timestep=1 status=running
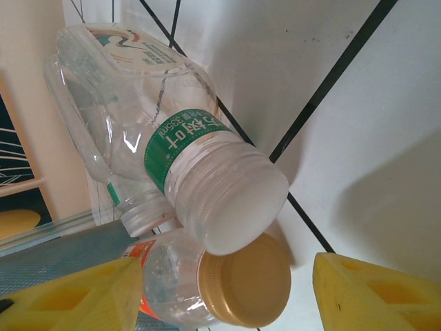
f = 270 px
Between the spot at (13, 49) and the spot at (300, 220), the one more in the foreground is the spot at (300, 220).
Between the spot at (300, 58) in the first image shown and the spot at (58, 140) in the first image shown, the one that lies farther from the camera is the spot at (58, 140) in the first image shown.
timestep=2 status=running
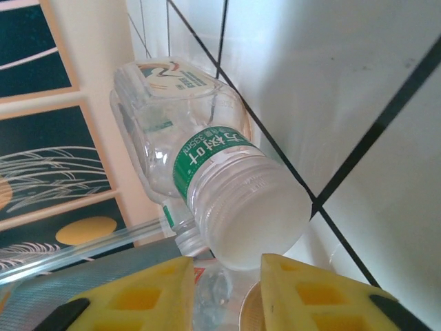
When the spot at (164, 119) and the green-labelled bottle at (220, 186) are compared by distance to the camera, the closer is the green-labelled bottle at (220, 186).
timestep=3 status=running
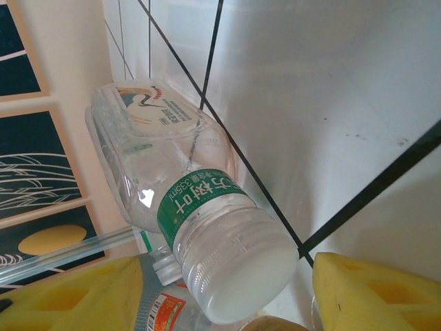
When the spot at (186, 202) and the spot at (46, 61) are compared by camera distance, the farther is the spot at (46, 61).
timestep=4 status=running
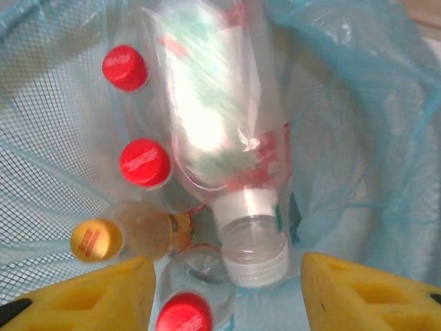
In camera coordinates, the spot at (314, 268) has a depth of 79 mm.
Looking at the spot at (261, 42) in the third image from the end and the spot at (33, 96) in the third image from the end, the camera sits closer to the spot at (261, 42) in the third image from the end.
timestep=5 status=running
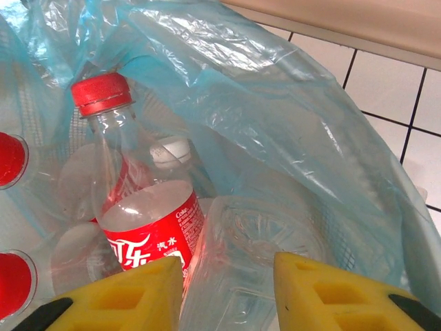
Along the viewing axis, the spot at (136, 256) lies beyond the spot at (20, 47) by 27 mm.
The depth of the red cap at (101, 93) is 140 mm.
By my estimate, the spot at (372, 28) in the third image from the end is 66 mm from the camera.
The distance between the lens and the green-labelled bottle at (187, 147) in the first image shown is 100 mm.
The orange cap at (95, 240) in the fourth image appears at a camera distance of 182 mm.
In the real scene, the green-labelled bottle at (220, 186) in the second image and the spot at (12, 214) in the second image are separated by 792 mm, point to point.
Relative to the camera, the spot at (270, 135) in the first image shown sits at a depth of 119 mm.
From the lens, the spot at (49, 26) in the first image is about 429 mm away.
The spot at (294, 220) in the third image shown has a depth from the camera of 113 mm.
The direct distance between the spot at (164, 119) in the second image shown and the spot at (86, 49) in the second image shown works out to 415 mm.
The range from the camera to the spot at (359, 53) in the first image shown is 80 mm.
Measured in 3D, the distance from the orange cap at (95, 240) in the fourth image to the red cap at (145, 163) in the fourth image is 65 mm.
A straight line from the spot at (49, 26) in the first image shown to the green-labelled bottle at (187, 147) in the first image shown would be 473 mm long.
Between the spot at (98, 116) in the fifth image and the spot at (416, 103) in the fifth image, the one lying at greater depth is the spot at (416, 103) in the fifth image.
